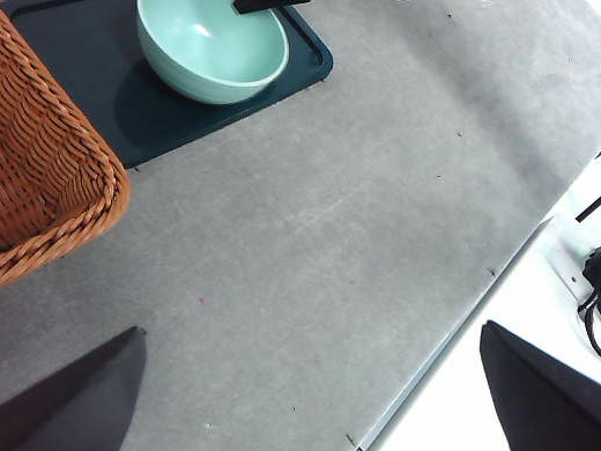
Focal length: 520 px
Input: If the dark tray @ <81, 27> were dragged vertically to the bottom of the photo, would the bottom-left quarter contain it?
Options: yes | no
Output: yes
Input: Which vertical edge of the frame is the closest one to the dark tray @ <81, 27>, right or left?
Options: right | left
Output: left
